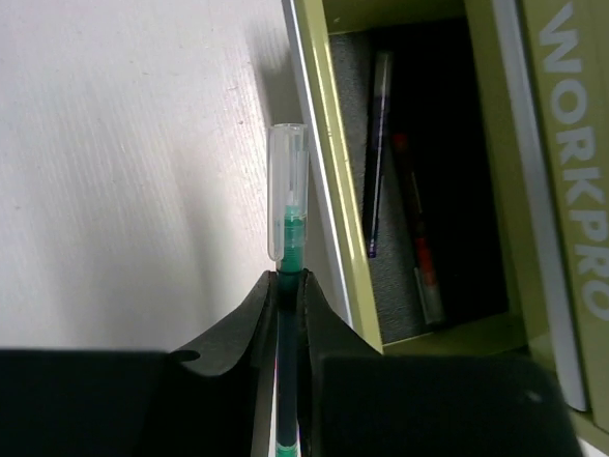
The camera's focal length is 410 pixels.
camera to the point at (276, 195) distance pls
A: 8 centimetres B: 23 centimetres C: 39 centimetres D: 13 centimetres

D

Are the camera and the point at (283, 63) separated by more than 21 centimetres?
A: No B: Yes

B

From where this photo was taken, how far away is the point at (296, 197)?
A: 20 centimetres B: 13 centimetres C: 29 centimetres

B

